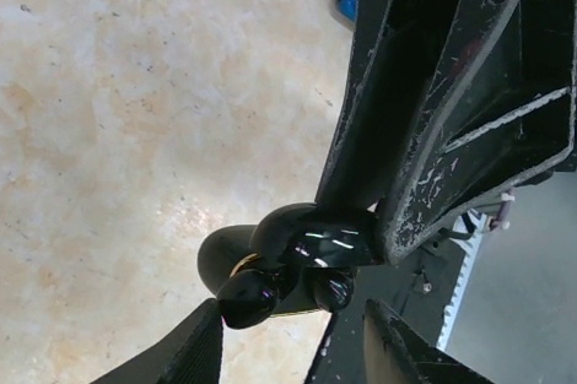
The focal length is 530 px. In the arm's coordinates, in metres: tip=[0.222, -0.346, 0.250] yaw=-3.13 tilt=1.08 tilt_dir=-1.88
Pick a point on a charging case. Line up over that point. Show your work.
Charging case: pixel (311, 253)
Spot straight below the gripper: (271, 314)
Error right in the image: about 0.003 m
Error up in the image: about 0.017 m
Image right, in the arm's axes = (cos(yaw), sin(yaw)) = (cos(-3.13), sin(-3.13)) = (-1.000, -0.012)
Image up, in the arm's axes = (-sin(yaw), cos(yaw)) = (0.012, -1.000)
Move = error right * image right + error up * image up = 0.003 * (-1.000, -0.012) + 0.017 * (0.012, -1.000) = (-0.003, -0.017) m
Target = tip + move = (0.222, -0.346) + (-0.003, -0.017) = (0.219, -0.363) m
Distance to move = sqrt((-0.003)^2 + (-0.017)^2) = 0.017 m
Already lined up (within 0.02 m)? 0.017 < 0.02, so yes
